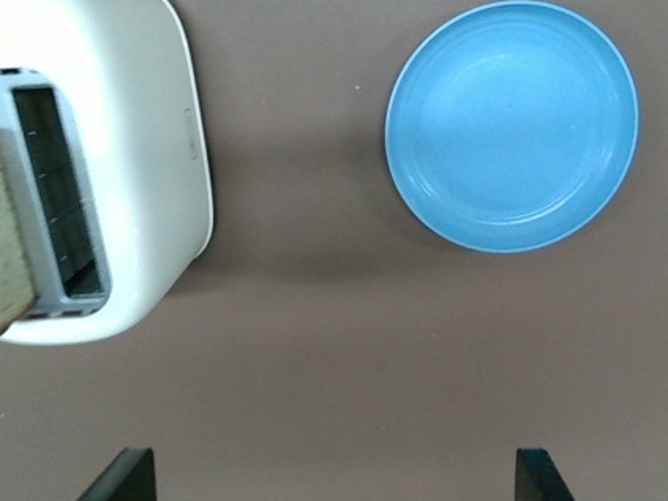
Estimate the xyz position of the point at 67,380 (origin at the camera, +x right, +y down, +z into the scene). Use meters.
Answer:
(-0.252, 0.122, 0.599)

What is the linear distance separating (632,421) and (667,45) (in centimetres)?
35.1

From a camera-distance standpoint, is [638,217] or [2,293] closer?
[2,293]

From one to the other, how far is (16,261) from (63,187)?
55 mm

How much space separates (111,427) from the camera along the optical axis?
2.021 feet

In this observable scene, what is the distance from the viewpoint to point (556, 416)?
582 millimetres

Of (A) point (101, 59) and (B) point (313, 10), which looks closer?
(A) point (101, 59)

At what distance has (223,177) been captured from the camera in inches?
20.37

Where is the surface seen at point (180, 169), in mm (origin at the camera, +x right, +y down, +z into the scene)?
(-108, -57, 439)

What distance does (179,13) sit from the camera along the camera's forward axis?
1.547ft

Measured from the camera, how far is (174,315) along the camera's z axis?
56.7cm

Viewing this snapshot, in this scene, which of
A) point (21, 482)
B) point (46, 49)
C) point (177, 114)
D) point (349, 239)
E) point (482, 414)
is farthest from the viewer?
point (21, 482)

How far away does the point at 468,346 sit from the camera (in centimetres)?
56.1

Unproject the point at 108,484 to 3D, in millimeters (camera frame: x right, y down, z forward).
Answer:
(-48, 50, 136)

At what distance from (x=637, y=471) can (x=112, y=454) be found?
0.53 metres

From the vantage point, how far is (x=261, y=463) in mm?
621

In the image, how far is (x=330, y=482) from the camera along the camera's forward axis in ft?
2.05

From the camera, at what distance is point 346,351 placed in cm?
57.1

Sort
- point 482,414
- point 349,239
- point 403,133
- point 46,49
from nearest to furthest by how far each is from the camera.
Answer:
point 46,49 → point 403,133 → point 349,239 → point 482,414

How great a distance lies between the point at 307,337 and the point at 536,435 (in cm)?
24.5

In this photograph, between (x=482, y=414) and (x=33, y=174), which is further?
(x=482, y=414)

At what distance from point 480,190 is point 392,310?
0.442ft

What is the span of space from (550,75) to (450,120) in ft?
0.28
